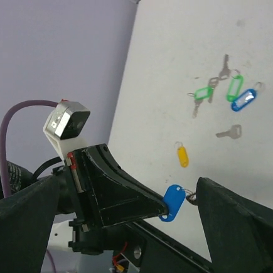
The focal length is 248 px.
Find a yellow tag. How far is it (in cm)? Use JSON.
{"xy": [183, 155], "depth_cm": 52.2}
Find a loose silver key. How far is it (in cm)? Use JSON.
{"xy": [229, 132], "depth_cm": 43.2}
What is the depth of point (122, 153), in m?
0.771
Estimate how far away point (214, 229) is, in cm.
11.9
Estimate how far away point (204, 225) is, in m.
0.134
